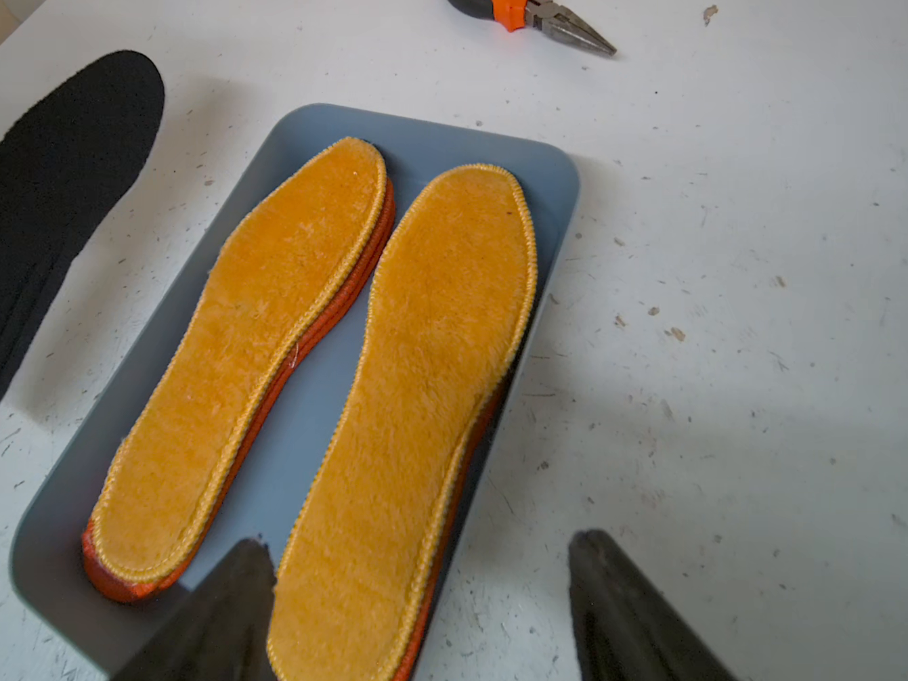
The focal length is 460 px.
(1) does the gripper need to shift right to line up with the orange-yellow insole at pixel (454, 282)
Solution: yes
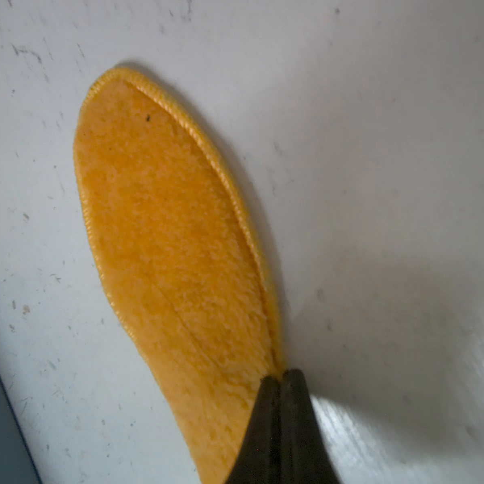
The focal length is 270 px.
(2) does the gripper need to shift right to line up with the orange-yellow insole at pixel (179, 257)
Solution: no
